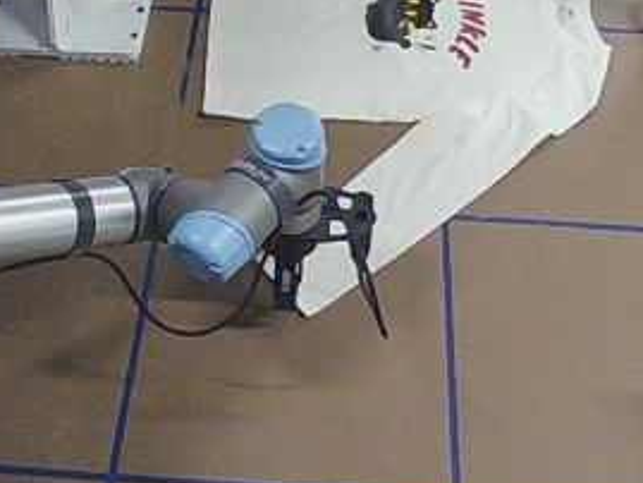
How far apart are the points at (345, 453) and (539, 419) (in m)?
0.239
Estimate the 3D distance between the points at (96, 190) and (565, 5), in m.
0.944
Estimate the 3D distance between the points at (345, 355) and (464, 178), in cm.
33.5
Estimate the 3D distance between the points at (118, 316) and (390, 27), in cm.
66.5
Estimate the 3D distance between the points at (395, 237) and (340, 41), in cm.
38.9
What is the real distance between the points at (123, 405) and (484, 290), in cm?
48.8
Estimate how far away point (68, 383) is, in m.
1.088
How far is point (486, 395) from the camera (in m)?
1.084
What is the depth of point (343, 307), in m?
1.149
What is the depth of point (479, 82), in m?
1.374
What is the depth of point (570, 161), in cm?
129.9
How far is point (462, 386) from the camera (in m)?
1.087
